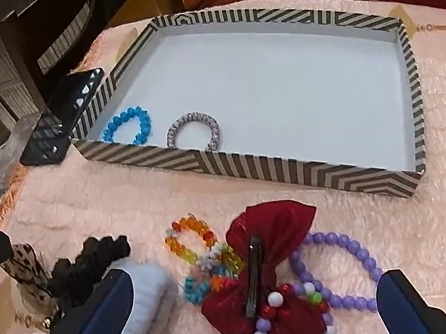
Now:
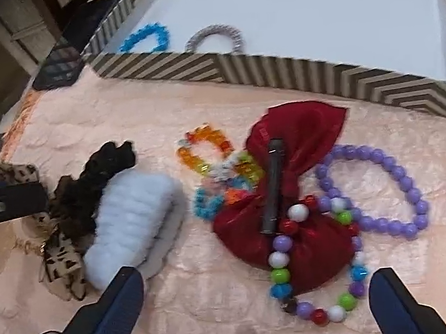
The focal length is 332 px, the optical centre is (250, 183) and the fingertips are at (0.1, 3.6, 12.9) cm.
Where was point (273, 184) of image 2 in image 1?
[253, 276]
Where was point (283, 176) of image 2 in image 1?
[261, 269]
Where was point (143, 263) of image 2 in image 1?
out of view
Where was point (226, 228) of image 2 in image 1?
[214, 311]
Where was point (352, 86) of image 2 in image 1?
[320, 178]
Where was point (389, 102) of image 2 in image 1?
[354, 189]
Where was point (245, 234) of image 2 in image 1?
[230, 316]
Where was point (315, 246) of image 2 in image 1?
[291, 325]
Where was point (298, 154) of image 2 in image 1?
[274, 249]
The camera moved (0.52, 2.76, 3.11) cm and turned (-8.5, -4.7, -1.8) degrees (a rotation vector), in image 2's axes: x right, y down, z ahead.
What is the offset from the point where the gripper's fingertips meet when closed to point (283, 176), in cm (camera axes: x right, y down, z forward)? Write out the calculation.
Same point in image 1: (261, 269)
Lens distortion: small
Without the rotation = (261, 269) rotated by (8.5, 4.7, 1.8) degrees = (286, 219)
Disparity in y = 219 - 176 = 43 px
Pixels from centre = 219 - 183 = 36 px
Depth = (focal length · move down - pixels from centre · move ahead) / disparity = (332 · 2.76 - 36 · 3.11) / 43 = (916.32 - 111.96) / 43 = 804.36 / 43 = 18.7 cm
Right of the camera = (x - centre x) · depth / focal length = (283 - 250) · 18.7 / 332 = 1.9 cm
Down from the camera = (y - centre y) · depth / focal length = (176 - 183) · 18.7 / 332 = -0.4 cm
From the fingertips = (right, down, depth) - fingertips = (1.9, -0.4, 18.7) - (0.1, 3.6, 12.9) = (1.8, -4.0, 5.8) cm
Between the fingers? no
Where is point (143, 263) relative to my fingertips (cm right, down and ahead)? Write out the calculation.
Same point in image 1: out of view, so can't triangulate
Depth by eye ≈ 18.9 cm
Right of the camera ≈ -6.4 cm
Down from the camera ≈ 4.8 cm
From the fingertips = (right, down, depth) - fingertips = (-6.4, 4.8, 18.9) - (0.1, 3.6, 12.9) = (-6.5, 1.2, 6.0) cm
Between the fingers? no
